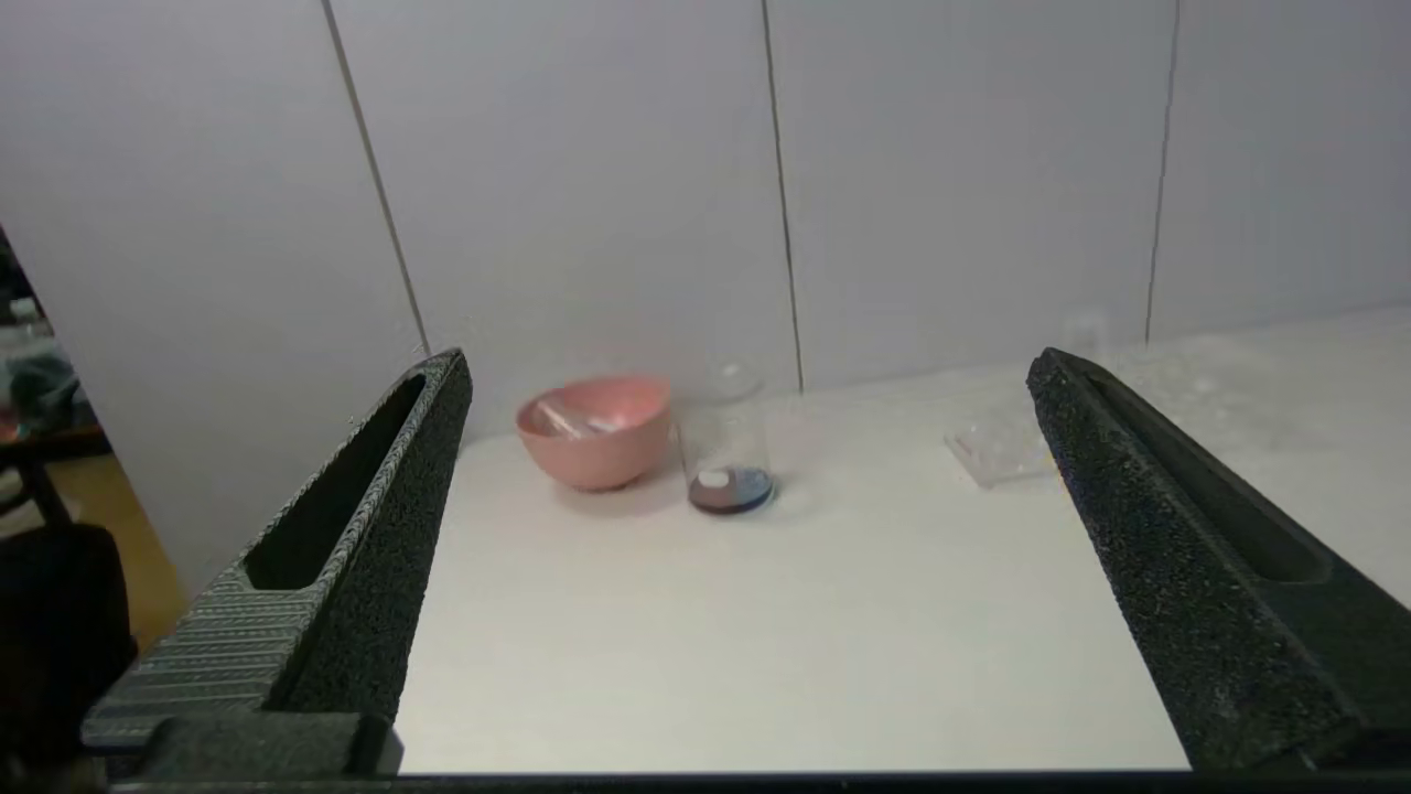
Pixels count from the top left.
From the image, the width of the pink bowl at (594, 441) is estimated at 0.133 m.
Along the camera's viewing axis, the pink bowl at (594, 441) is 0.602 m out.
